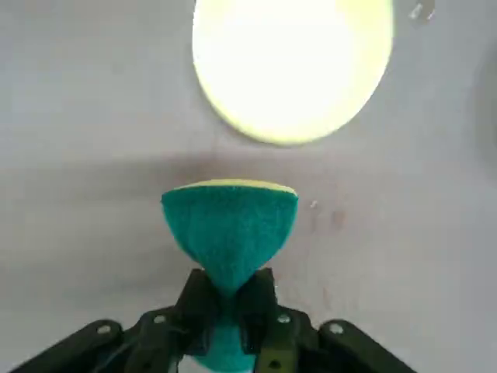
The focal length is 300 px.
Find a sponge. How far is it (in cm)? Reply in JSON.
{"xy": [230, 223], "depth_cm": 12.7}
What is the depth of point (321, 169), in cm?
24.8
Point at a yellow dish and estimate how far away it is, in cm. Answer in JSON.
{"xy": [304, 88], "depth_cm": 21.4}
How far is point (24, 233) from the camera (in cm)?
24.9
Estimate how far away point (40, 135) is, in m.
0.23
